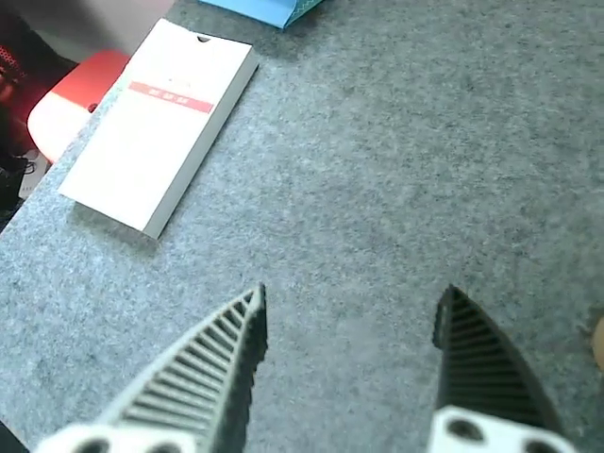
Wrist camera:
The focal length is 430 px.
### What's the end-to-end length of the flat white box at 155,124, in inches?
7.2in

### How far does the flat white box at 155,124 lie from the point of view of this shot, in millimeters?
362mm

